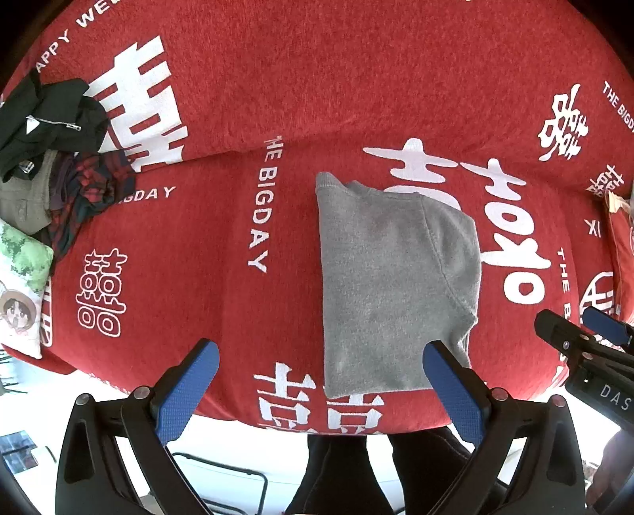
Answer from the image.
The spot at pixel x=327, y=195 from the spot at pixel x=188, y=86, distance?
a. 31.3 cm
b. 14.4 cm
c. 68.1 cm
a. 31.3 cm

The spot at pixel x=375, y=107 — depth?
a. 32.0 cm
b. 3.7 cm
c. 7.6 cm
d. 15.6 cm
a. 32.0 cm

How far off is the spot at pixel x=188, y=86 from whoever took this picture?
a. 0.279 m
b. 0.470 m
a. 0.279 m

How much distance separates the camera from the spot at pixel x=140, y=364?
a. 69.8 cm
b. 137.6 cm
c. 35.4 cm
c. 35.4 cm

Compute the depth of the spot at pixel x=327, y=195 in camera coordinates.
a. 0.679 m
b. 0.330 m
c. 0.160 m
b. 0.330 m

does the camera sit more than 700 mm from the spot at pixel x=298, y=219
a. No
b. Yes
a. No

